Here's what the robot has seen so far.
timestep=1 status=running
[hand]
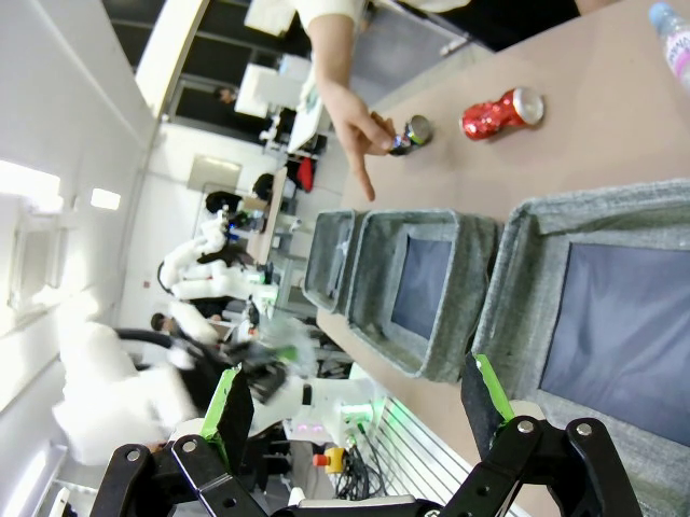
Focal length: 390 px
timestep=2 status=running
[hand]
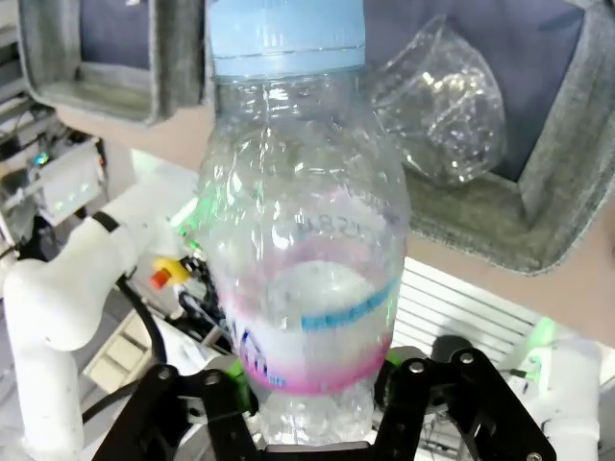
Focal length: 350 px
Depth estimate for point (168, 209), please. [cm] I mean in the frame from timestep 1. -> 560
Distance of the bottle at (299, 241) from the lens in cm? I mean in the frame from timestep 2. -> 7
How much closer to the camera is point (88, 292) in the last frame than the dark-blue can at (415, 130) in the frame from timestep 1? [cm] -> 27
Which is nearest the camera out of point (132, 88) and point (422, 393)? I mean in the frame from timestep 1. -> point (422, 393)
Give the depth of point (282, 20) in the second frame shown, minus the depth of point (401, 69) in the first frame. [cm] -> -316
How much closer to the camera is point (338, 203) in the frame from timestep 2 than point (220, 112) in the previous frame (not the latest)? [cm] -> 558
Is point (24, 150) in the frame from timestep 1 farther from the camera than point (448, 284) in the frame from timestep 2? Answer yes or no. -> Yes.
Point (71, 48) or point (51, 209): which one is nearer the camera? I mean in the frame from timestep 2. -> point (71, 48)
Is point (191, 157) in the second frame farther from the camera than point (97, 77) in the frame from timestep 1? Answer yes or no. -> No.
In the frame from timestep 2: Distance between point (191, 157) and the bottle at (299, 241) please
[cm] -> 37
